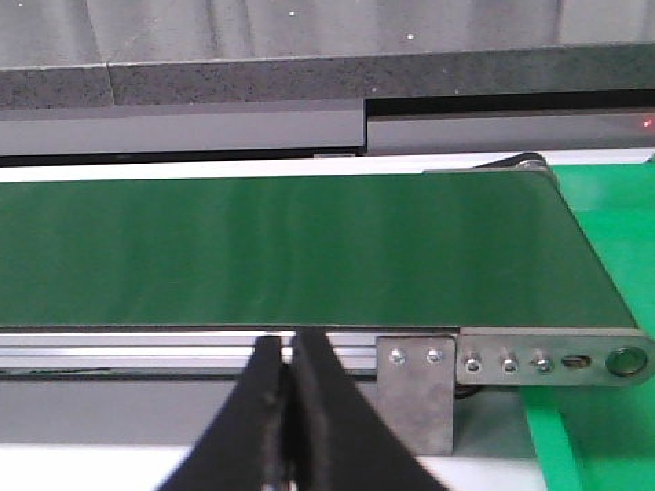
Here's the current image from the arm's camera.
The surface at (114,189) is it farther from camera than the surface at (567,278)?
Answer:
yes
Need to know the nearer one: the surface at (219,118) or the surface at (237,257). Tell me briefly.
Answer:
Going with the surface at (237,257).
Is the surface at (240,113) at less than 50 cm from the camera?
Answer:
no
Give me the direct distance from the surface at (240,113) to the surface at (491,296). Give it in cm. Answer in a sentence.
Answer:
That's roughly 34.3 cm.
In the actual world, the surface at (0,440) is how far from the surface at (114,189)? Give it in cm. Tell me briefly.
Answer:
Approximately 15.7 cm.
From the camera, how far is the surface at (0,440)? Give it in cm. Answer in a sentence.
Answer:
I'd say 34.1 cm.
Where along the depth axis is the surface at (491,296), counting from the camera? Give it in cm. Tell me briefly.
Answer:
Close to 31.3 cm.
